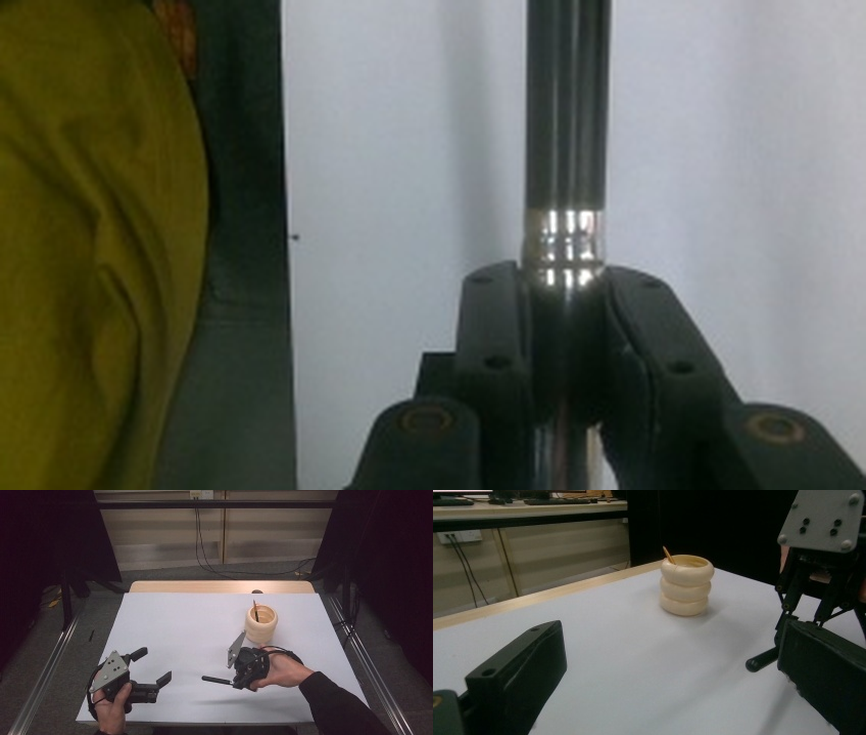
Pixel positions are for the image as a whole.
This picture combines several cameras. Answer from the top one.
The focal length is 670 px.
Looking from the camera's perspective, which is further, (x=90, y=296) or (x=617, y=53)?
(x=90, y=296)

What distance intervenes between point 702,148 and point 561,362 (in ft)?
0.37

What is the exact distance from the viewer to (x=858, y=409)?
15.9 cm

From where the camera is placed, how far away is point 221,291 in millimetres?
281

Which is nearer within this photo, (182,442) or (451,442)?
(451,442)

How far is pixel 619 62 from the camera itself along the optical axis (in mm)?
181

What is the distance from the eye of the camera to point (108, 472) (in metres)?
0.27

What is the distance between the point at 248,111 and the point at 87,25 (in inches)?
2.83

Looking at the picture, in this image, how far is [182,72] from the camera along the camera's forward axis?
1.018 feet

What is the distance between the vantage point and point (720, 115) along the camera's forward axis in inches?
6.84

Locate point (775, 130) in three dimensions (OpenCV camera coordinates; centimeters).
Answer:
(9.2, -3.1, 17.0)

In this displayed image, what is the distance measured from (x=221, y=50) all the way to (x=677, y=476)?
29.7 cm

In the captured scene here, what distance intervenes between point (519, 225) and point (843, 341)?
3.57 inches

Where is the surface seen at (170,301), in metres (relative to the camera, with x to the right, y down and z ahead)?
(-0.105, 0.023, 0.280)

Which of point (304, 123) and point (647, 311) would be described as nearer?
point (647, 311)

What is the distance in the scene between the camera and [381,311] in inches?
7.36

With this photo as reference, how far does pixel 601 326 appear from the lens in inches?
3.33
